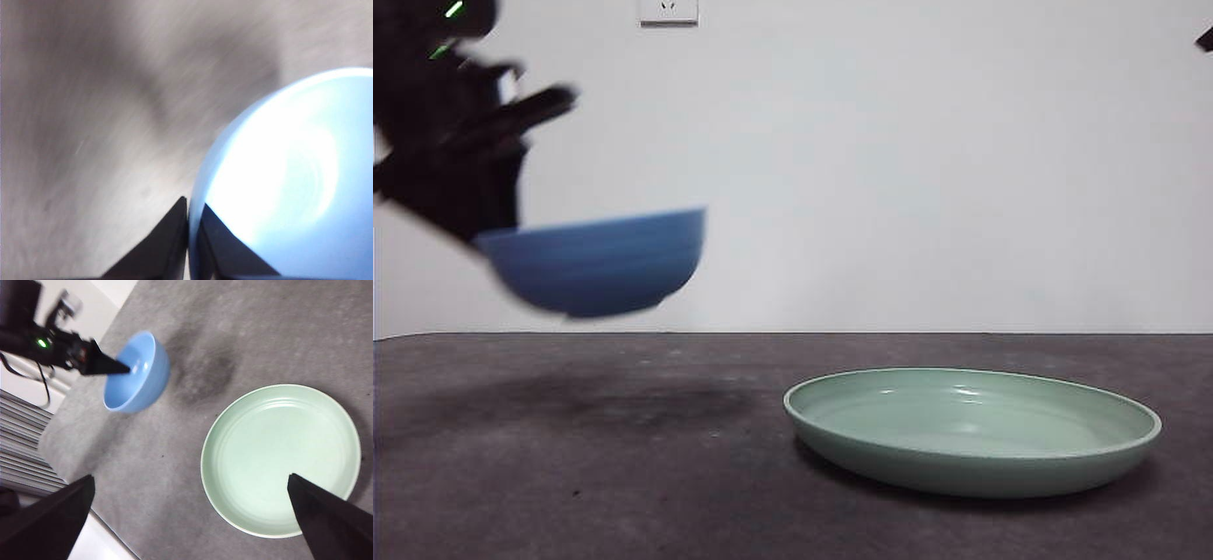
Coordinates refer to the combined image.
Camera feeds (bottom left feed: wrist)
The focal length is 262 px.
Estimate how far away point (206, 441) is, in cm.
38.9
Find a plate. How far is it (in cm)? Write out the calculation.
Location: (281, 458)
Opposite edges: (215, 508), (344, 409)
Size in the image = sqrt((344 - 215)**2 + (508 - 409)**2) = 163 px
True size ~ 19.6 cm
Depth = focal length * true size / size in the image = 262 * 19.6 / 163 = 31.5 cm
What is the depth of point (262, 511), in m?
0.329
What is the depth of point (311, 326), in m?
0.402
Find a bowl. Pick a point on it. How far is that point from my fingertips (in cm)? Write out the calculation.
Where the fingertips would meet: at (193, 482), depth ~ 12.3 cm
Bowl: at (136, 373), depth ~ 45.8 cm
Forward = object depth - fingertip depth = 45.8 - 12.3 = 33.5 cm
Right of the fingertips ~ -9.5 cm
Down from the fingertips ~ -10.8 cm
Total distance = sqrt(forward**2 + right**2 + down**2) = sqrt(33.5**2 + (-9.5)**2 + (-10.8)**2) = 36.5 cm
